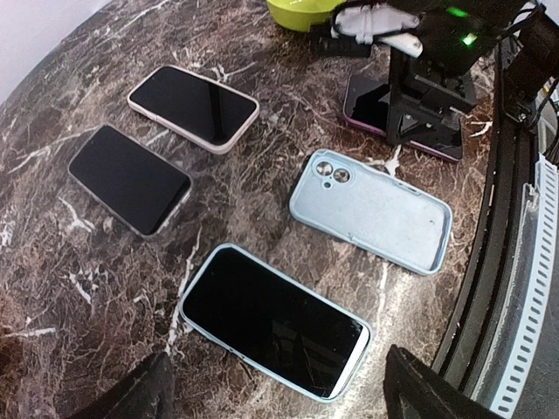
Am I, at my fingertips, closer than 9 centimetres to the phone case at (x=377, y=213)? Return JSON. -> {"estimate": false}
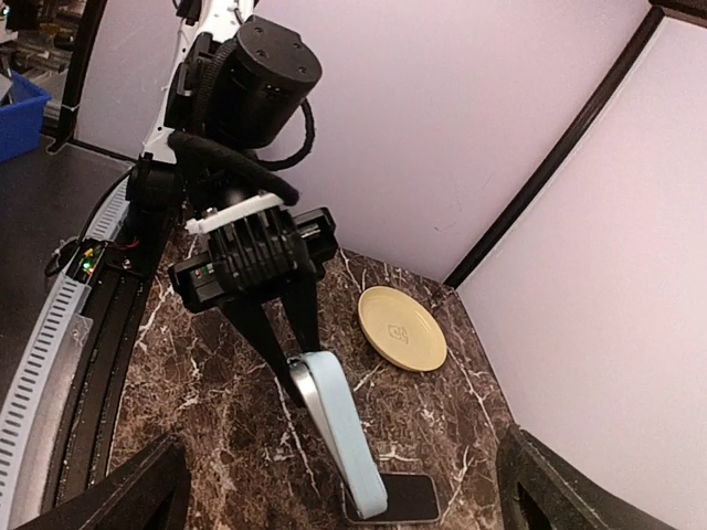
Am I, at my fingertips, closer than 30 centimetres to the phone at (x=413, y=502)? Return JSON. -> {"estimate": false}
